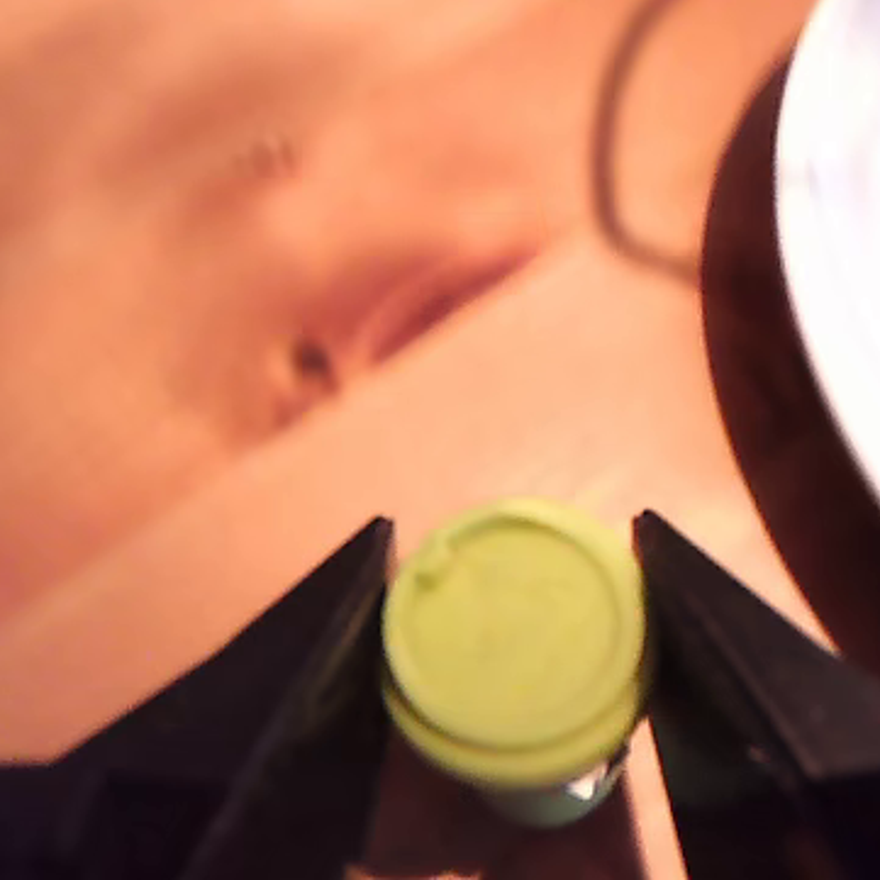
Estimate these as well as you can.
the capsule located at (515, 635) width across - 0.025 m
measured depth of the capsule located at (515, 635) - 0.110 m
